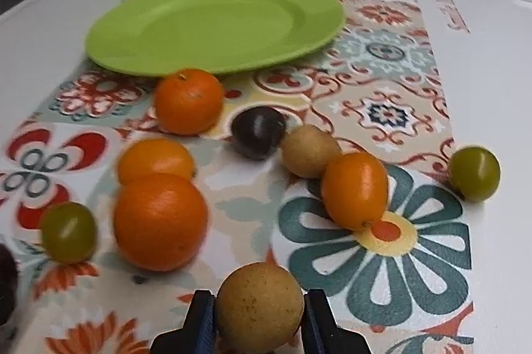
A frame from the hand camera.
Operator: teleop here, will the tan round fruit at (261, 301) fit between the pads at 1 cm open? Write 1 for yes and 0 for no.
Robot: 0
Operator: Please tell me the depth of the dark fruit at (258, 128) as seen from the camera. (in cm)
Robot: around 18.8 cm
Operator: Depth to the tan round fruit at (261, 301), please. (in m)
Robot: around 0.106 m
